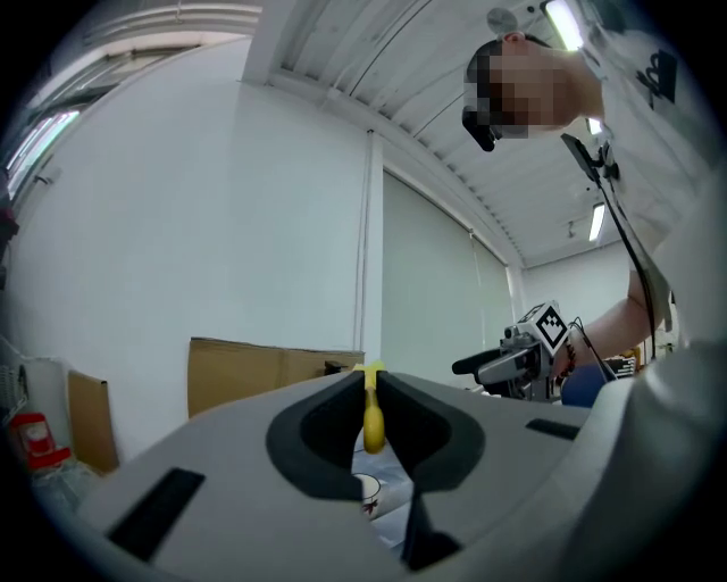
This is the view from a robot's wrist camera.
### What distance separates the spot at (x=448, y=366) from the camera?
54.0in

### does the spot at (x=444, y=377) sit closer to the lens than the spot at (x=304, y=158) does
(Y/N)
N

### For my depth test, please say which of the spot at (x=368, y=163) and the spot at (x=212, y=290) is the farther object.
The spot at (x=368, y=163)

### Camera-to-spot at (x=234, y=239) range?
20.8in

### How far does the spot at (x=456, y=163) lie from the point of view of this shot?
62.4in

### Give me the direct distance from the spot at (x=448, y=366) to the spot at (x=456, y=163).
85.8in

